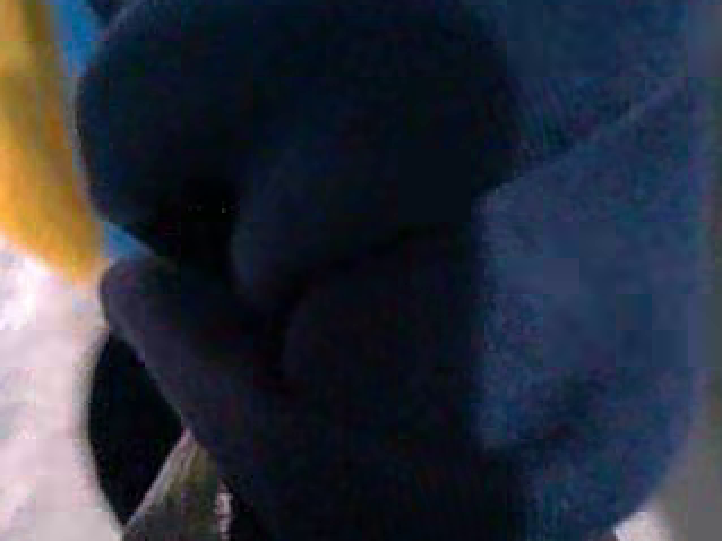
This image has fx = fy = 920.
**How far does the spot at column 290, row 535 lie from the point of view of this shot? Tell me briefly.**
Depth: 61 millimetres.

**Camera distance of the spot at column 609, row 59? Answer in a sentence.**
The camera is 59 millimetres from the spot at column 609, row 59.

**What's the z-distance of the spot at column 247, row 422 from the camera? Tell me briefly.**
Estimated at 63 millimetres.

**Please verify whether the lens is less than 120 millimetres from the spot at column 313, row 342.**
Yes

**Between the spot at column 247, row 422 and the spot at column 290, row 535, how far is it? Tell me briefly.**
Somewhere around 8 millimetres.

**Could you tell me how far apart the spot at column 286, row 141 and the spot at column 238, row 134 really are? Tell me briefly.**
Roughly 4 millimetres in a straight line.

